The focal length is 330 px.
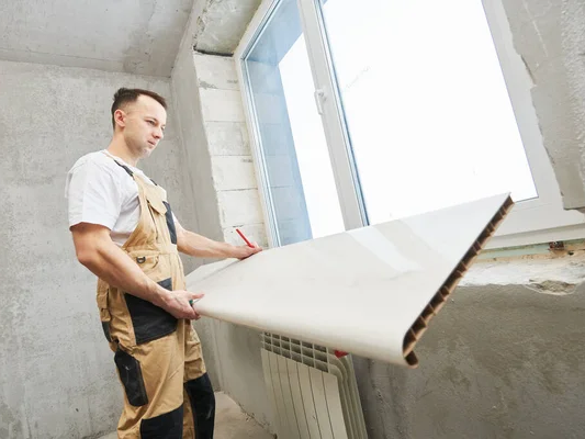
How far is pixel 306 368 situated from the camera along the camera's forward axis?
1179 millimetres

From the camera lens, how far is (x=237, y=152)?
2.25 metres

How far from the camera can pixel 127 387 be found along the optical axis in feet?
3.57

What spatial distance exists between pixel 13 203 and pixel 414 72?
2.50m

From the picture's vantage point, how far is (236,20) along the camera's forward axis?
2.10m

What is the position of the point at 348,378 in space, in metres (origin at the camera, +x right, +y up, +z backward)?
(0.19, -0.53, -1.11)

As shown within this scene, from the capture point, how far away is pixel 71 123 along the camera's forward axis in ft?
7.89

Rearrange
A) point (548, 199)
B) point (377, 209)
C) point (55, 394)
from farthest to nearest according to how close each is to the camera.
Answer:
point (55, 394), point (377, 209), point (548, 199)

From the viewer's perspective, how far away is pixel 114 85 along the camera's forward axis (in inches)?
102

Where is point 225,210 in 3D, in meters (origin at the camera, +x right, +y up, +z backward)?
(-0.42, 0.06, -2.10)

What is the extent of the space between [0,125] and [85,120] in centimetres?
50

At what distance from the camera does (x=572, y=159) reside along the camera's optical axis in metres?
0.64

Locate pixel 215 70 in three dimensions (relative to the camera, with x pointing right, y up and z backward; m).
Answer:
(-0.53, 1.03, -2.31)

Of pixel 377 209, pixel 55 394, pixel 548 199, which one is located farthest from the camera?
pixel 55 394

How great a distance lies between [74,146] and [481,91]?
2556mm

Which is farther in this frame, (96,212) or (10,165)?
(10,165)

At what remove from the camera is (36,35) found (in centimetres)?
215

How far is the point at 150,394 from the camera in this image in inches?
43.1

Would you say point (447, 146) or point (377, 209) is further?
point (377, 209)

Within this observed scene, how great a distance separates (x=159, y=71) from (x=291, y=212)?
68.0 inches

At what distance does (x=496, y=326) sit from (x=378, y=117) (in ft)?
2.77

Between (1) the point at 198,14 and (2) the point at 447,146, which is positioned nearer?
(2) the point at 447,146

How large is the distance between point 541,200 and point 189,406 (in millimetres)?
1437
